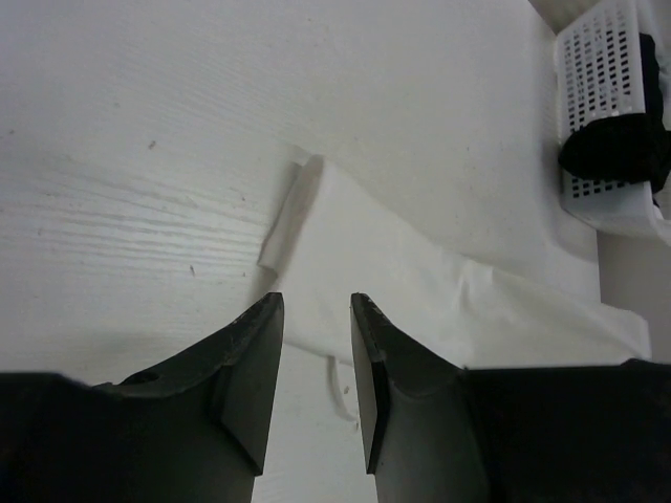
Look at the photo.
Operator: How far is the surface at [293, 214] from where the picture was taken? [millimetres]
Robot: 252 mm
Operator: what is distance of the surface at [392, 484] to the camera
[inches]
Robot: 3.0 in
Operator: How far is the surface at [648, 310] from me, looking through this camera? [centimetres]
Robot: 64.9 cm
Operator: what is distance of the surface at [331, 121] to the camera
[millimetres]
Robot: 285 mm
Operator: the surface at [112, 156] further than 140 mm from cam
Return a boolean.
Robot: true
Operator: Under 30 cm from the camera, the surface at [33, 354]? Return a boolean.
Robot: true
